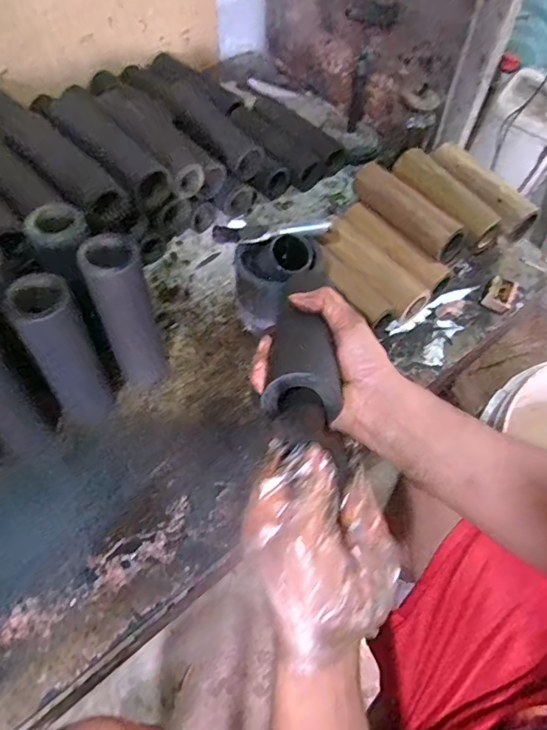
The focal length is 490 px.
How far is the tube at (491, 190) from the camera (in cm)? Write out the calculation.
Endpoints: (435, 149), (529, 227)
True size ≈ 17.6 cm
Apparent size = √((529 - 435)² + (227 - 149)²) = 122 px
Depth = focal length · true size / apparent size = 490 · 17.6 / 122 = 70.7 cm
